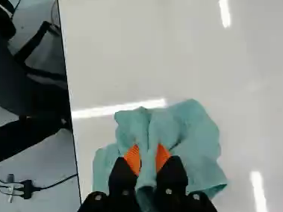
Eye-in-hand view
**Question:** Please report the distance between the lens and the spot at pixel (15, 164). Round it.
**Answer:** 113 cm.

**Question:** Which one is deeper in the image, the spot at pixel (42, 55) or the spot at pixel (75, 189)?
**Answer:** The spot at pixel (42, 55) is more distant.

**Question:** What depth does the camera see the spot at pixel (265, 86) at? Round it.
**Answer:** 29 cm.

**Question:** Can you estimate how far the spot at pixel (75, 189) is from the spot at pixel (275, 85)? Round it.
**Answer:** Estimated: 113 cm.

